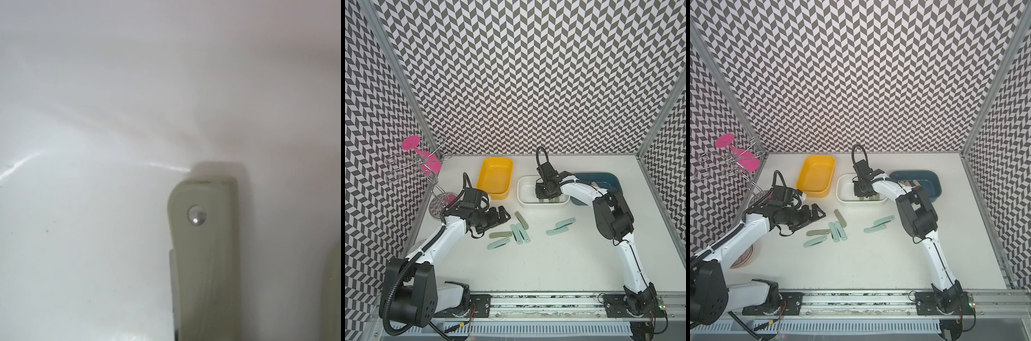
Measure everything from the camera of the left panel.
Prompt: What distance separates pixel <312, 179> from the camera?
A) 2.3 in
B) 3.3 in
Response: B

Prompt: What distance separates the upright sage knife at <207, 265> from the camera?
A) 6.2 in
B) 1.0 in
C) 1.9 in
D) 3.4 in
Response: D

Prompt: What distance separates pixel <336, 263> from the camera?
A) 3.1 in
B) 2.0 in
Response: A

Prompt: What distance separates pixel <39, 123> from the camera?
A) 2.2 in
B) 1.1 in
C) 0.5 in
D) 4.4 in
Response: D

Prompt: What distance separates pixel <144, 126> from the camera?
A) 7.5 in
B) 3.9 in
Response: B

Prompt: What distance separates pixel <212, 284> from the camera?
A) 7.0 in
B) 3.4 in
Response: B

